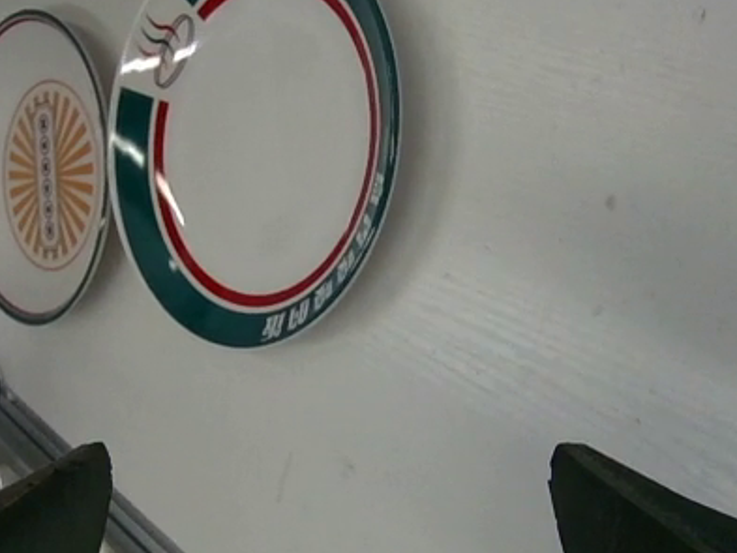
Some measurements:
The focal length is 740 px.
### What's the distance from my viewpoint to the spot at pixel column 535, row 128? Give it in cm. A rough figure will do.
It's 28 centimetres away.

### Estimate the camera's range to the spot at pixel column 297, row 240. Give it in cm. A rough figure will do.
35 centimetres from the camera.

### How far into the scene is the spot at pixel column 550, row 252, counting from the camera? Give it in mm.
Roughly 278 millimetres.

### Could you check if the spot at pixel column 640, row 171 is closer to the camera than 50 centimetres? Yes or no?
yes

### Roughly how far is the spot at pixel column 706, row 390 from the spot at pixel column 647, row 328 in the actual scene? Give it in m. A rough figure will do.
About 0.03 metres.

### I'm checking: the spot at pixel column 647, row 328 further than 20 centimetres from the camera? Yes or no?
yes

